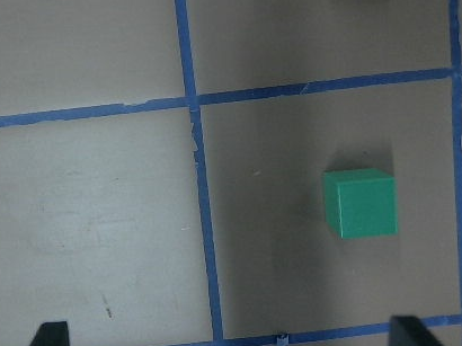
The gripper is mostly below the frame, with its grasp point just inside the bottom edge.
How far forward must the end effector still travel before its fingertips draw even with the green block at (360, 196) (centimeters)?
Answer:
~27.9cm.
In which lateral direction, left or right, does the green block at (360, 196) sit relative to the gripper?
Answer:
Right.
